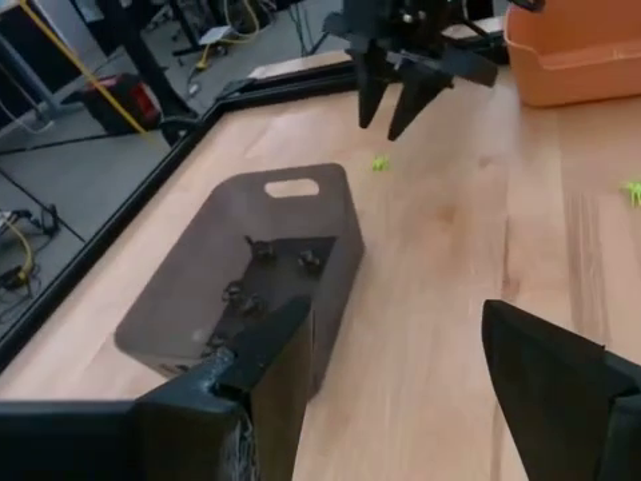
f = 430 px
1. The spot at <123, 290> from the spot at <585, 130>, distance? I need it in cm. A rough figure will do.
Looks like 53cm.
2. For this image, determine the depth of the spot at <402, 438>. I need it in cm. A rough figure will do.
It's about 27cm away.
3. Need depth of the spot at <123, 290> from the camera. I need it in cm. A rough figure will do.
51cm.
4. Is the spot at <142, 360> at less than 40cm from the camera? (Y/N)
Y
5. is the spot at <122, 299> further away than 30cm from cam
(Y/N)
Y
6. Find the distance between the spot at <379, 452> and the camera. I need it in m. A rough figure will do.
Depth: 0.27m.
